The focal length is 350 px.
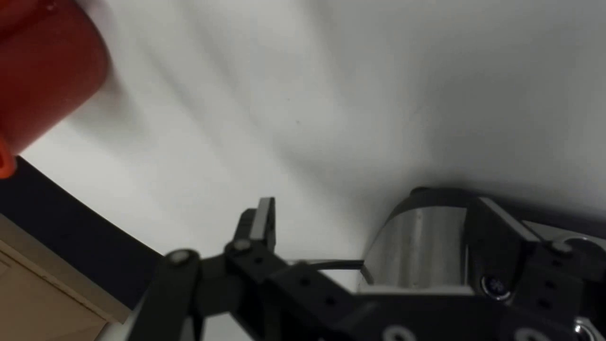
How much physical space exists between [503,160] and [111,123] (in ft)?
0.84

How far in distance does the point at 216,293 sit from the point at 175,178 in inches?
7.43

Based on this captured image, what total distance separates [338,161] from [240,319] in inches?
4.38

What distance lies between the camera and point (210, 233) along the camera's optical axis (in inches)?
12.88

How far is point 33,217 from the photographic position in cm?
62.7

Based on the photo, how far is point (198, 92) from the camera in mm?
203

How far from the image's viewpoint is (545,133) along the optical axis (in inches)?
5.79

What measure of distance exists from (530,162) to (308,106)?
0.11 m

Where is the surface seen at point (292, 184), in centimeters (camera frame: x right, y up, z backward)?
(-0.8, -0.9, -23.3)

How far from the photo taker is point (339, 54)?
15.5cm

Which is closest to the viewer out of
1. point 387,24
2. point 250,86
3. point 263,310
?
point 263,310

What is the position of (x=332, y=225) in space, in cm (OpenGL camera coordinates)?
(2.0, -3.8, -24.9)

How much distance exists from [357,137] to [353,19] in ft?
0.20

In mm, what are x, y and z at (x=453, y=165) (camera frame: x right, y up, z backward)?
(76, 3, -175)

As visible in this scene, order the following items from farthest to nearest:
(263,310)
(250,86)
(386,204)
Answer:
1. (386,204)
2. (250,86)
3. (263,310)

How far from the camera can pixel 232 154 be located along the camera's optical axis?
233mm

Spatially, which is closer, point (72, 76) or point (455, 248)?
point (455, 248)

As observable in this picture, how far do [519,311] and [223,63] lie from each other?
0.534ft

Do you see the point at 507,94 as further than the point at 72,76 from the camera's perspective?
No

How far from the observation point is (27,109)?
0.571 feet

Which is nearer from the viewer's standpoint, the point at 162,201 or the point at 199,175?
the point at 199,175

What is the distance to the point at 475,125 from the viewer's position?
0.510 ft

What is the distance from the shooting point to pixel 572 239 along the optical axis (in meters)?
0.14
